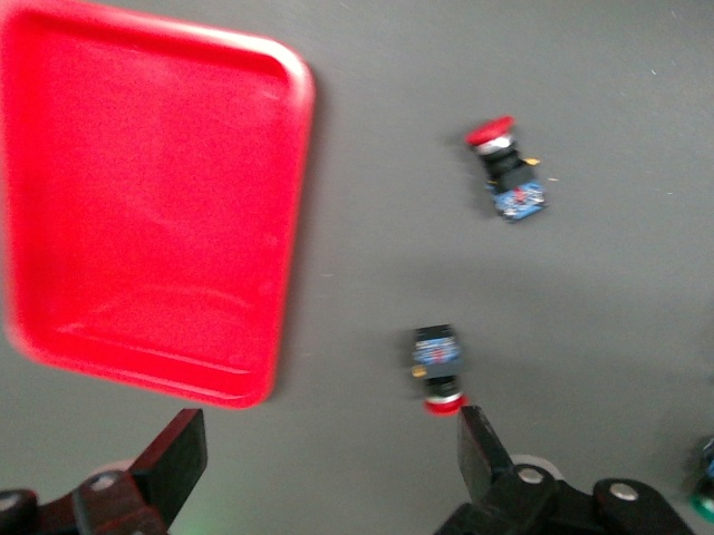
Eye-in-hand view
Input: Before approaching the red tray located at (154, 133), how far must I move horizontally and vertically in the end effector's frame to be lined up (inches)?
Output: Left: 6.9 in, up: 6.6 in
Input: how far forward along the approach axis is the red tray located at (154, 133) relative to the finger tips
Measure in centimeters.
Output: About 23.6 cm
